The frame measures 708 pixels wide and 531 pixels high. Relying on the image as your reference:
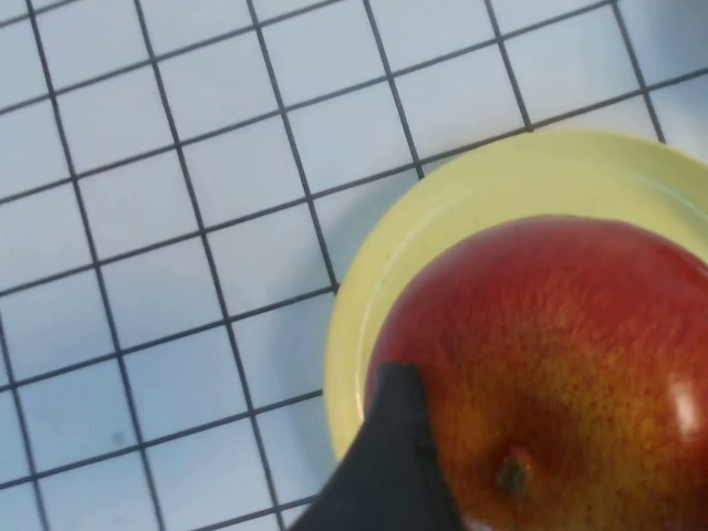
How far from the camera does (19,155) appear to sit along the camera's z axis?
0.303 metres

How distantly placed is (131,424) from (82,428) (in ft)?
0.071

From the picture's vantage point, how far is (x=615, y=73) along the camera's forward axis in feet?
0.900

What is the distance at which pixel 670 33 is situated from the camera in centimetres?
27.3

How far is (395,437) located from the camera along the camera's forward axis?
8.9cm

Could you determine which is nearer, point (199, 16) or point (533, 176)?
point (533, 176)

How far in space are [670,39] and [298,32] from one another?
0.506ft

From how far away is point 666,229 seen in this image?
263 millimetres

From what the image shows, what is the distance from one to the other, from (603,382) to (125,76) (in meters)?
0.267

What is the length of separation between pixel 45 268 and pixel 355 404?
15.0cm

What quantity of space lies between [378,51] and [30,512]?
0.810ft

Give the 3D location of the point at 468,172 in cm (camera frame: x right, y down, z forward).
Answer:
(4.7, -4.0, 26.3)

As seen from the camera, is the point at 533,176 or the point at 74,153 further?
the point at 74,153

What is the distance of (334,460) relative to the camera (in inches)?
10.77

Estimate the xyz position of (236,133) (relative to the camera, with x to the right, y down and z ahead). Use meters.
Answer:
(-0.049, -0.062, 0.292)

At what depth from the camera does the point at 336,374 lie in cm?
25.9

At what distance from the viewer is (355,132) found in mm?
286

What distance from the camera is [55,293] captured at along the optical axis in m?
0.294

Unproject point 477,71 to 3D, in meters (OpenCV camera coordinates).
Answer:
(0.054, -0.085, 0.282)

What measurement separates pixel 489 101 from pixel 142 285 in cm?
16.7
